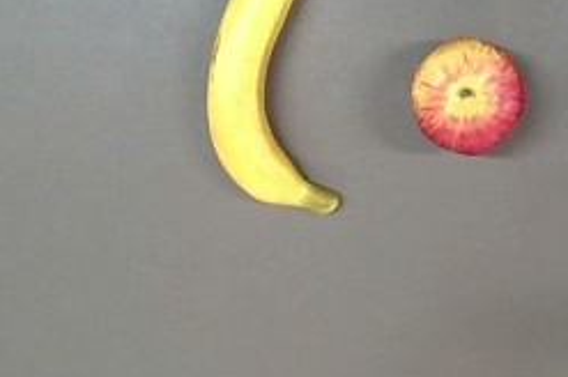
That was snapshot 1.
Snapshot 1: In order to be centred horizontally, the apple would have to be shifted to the left.
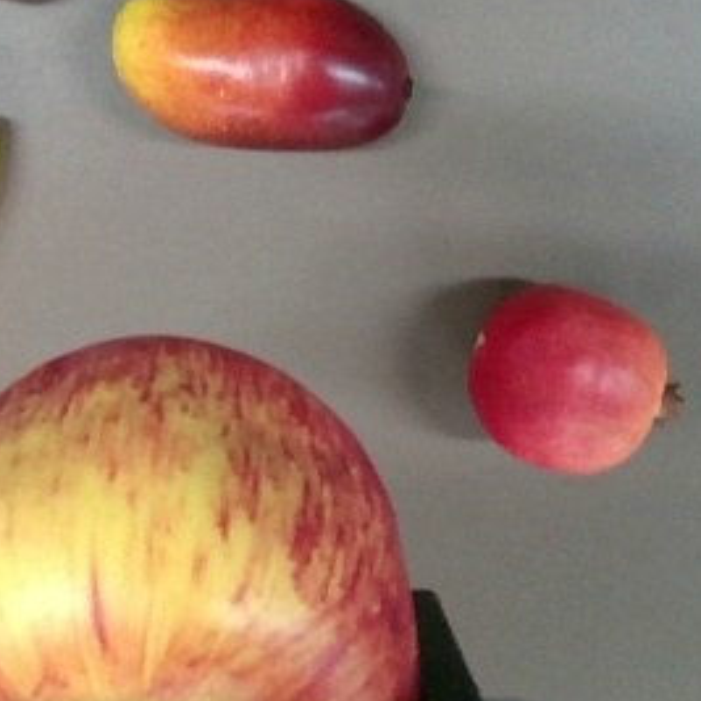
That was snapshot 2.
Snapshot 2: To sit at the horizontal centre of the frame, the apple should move right.
